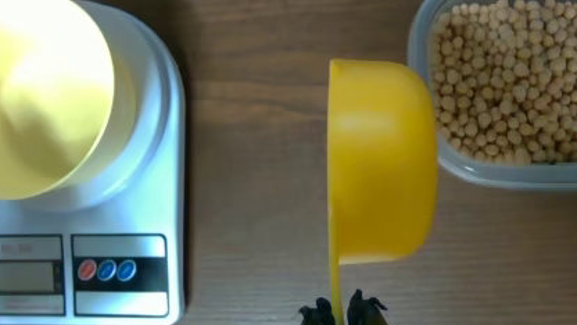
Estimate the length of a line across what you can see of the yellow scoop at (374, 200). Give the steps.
Actual size ≈ 2.5 cm
Edges: (329, 200), (433, 200)
Apparent size = 433 - 329 = 104 px
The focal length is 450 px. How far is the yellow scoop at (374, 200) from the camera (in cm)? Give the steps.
Depth = focal length * actual size / apparent size = 450 * 2.5 / 104 = 10.8 cm
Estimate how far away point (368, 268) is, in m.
0.301
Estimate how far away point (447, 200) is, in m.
0.300
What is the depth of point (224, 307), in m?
0.307
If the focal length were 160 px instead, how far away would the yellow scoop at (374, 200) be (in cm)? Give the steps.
Depth = focal length * actual size / apparent size = 160 * 2.5 / 104 = 3.8 cm
